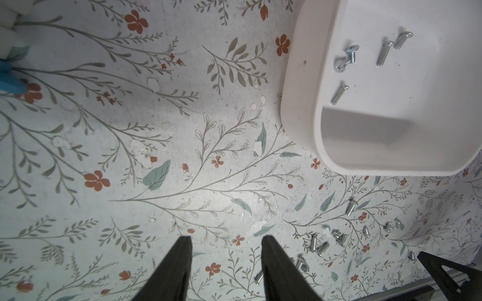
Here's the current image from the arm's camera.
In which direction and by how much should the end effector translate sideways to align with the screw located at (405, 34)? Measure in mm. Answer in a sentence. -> In the left-right direction, the screw located at (405, 34) is displaced from the claw by 194 mm to the right.
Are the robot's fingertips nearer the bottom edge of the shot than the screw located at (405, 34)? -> Yes.
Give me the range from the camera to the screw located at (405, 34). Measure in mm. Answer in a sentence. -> The distance from the camera to the screw located at (405, 34) is 187 mm.
